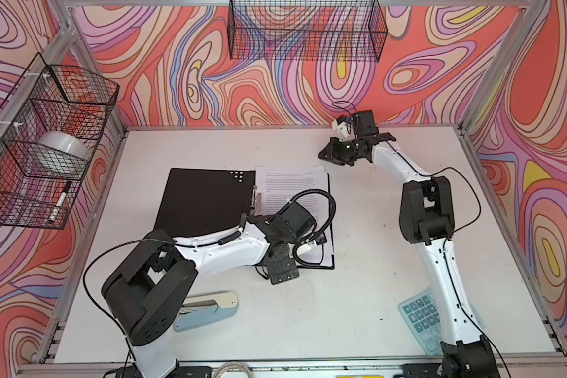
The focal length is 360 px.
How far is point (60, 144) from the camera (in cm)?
75.1
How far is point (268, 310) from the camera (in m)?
0.846
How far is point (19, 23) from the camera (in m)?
0.795
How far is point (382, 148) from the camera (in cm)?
87.0
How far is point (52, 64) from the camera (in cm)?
83.0
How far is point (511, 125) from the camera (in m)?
1.043
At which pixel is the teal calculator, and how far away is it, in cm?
(420, 311), 83.4 cm
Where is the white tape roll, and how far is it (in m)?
(64, 141), 0.754 m
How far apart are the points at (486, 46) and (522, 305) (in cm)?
71.0
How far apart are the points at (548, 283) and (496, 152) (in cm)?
39.2
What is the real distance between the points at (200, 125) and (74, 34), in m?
0.457
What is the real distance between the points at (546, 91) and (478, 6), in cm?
28.6
